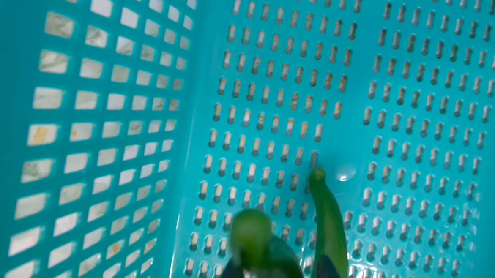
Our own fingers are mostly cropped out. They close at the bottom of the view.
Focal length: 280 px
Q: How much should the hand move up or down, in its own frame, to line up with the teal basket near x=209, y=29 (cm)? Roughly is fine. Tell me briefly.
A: The gripper should go 5 cm up.
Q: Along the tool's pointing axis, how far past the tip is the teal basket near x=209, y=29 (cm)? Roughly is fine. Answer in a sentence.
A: Along the tool axis, the teal basket near x=209, y=29 sits beyond the tool tip by 11 cm.
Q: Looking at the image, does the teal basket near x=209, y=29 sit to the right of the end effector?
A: No
